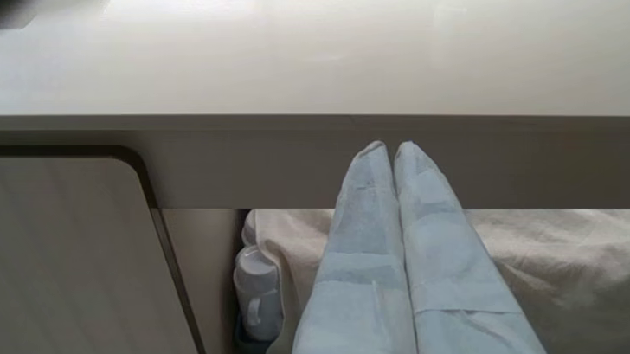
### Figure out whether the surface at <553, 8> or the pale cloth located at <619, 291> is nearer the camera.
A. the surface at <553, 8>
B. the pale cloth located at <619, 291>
A

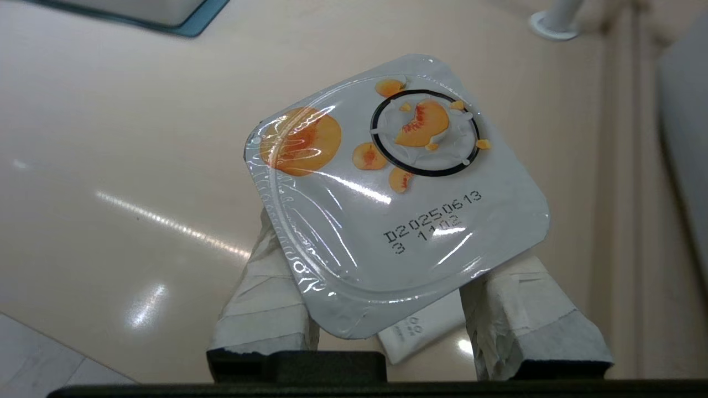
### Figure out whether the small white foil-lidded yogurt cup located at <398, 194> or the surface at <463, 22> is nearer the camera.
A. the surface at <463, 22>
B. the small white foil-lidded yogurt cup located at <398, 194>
B

